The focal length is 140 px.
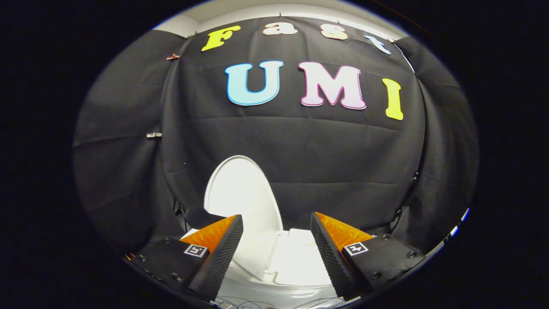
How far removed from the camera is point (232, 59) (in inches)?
24.28

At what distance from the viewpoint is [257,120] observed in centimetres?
71.3

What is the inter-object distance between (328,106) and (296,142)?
29.2 centimetres

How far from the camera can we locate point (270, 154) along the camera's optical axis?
2.477ft

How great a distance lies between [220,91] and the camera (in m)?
0.678

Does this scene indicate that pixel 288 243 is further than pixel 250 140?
No

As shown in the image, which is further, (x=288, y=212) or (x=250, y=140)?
(x=288, y=212)

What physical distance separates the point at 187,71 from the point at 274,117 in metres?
0.821

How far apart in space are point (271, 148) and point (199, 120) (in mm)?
498

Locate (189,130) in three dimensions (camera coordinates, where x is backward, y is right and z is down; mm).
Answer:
(-757, -586, -201)

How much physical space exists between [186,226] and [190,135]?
98.8cm

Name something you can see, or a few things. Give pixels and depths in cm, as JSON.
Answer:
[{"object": "black cloth wall", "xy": [321, 150], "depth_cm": 72.6}]

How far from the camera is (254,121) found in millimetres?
714

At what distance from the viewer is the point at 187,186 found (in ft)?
2.846

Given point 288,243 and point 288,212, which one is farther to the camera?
point 288,212

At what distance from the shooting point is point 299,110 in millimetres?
685

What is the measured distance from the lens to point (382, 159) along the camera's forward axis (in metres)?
0.690

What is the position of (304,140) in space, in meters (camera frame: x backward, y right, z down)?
(-0.722, 0.140, -0.096)
